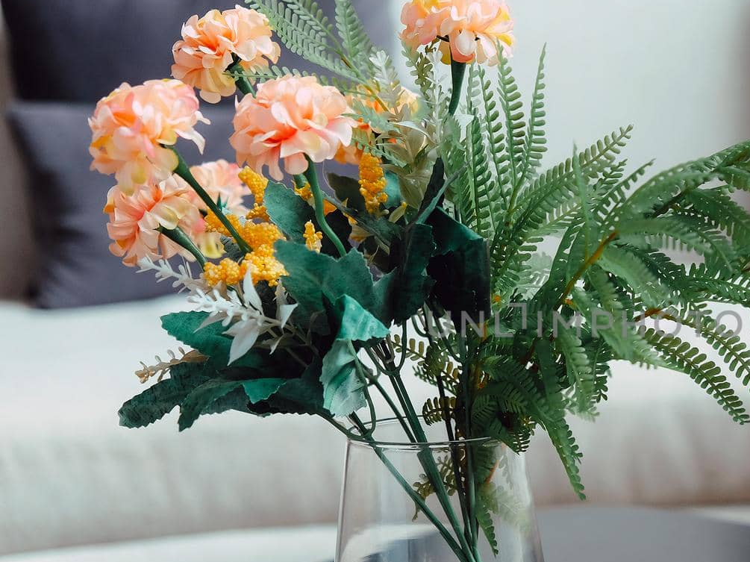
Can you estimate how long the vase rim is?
0.086 m
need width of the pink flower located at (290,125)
0.061 m
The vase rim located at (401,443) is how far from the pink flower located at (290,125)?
0.179 m
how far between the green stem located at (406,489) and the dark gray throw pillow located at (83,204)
1.548 m
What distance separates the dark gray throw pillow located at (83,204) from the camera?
2.327 m
